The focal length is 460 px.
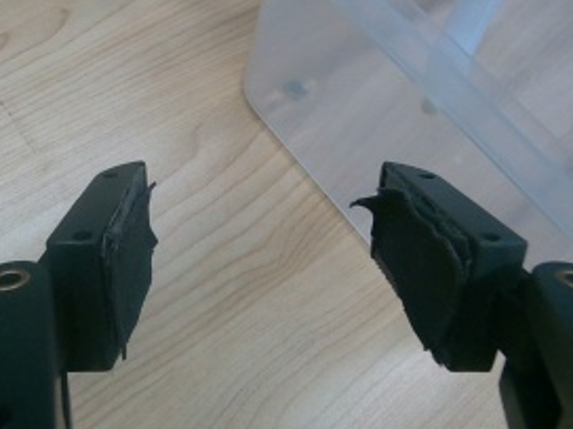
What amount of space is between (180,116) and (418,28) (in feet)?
0.408

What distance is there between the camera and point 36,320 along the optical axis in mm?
60

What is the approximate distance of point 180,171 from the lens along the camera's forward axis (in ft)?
0.683

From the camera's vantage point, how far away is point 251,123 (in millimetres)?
227

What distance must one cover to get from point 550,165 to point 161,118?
0.525ft

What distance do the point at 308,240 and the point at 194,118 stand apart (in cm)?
8.1

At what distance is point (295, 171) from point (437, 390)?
11.4cm

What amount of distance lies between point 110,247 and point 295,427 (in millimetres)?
137

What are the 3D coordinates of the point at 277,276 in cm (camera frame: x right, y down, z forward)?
(-0.5, 2.7, 20.2)

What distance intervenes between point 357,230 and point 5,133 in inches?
6.63

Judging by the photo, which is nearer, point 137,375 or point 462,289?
point 462,289

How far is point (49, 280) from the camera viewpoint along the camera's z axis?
0.069 meters

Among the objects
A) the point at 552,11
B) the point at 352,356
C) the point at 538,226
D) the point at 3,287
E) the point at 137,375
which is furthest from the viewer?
the point at 552,11

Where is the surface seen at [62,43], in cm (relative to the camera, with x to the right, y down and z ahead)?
(-11.3, -8.7, 21.7)

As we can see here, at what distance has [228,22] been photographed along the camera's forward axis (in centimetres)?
24.6

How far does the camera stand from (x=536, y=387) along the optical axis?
2.88 inches

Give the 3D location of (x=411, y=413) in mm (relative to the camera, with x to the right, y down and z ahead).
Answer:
(51, 82, 197)

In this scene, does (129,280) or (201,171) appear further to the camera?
(201,171)

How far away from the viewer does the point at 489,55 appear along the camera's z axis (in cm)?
28.5

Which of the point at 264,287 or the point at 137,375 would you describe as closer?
the point at 137,375

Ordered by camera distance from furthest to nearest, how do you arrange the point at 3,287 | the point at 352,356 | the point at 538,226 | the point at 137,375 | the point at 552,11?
1. the point at 552,11
2. the point at 352,356
3. the point at 137,375
4. the point at 538,226
5. the point at 3,287

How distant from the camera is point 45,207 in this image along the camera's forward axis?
18.7 cm

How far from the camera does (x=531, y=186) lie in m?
0.131
